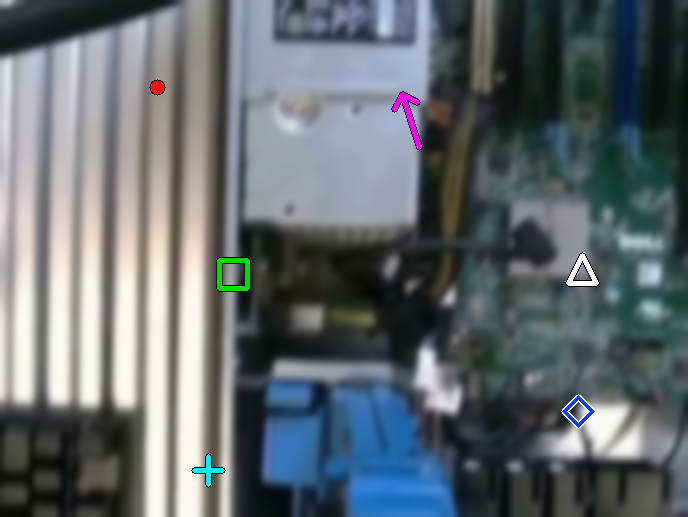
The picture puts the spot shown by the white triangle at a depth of 0.394 m.
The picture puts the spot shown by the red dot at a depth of 0.431 m.
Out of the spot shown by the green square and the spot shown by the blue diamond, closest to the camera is the spot shown by the green square.
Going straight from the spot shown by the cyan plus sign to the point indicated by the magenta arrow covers 0.261 m.
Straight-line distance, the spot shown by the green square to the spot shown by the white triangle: 0.223 m.
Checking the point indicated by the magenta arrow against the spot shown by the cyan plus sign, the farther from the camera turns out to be the spot shown by the cyan plus sign.
